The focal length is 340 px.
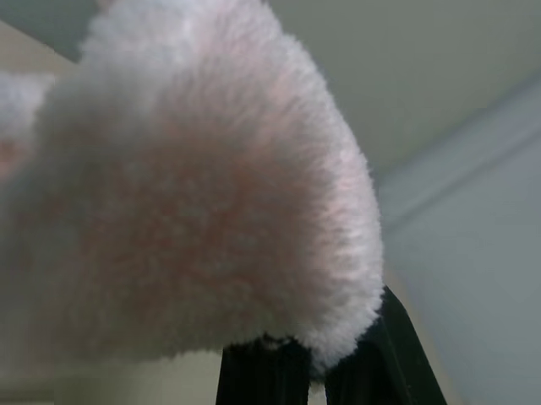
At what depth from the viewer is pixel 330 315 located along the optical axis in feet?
0.191

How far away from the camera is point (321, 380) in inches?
2.56

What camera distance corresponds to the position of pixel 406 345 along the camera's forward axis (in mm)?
60

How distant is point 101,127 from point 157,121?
0.042 feet

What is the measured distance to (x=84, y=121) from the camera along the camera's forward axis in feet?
0.216

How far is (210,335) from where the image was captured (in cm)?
6.1

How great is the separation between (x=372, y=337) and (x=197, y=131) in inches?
1.94

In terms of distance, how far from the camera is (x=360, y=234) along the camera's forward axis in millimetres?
60

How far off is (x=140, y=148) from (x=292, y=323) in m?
0.043

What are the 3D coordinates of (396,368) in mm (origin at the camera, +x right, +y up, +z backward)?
(21, -28, -56)

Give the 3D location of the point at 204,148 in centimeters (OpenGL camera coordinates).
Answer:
(-1.2, 1.0, -6.0)

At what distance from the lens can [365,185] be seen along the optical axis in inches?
2.48

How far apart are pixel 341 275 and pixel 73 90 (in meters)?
0.063

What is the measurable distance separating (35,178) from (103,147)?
0.021 m

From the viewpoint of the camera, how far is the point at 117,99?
0.207 feet

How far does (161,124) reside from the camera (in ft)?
0.202

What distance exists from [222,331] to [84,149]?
0.045m

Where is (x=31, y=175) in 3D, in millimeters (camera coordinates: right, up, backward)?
(-53, 6, -73)
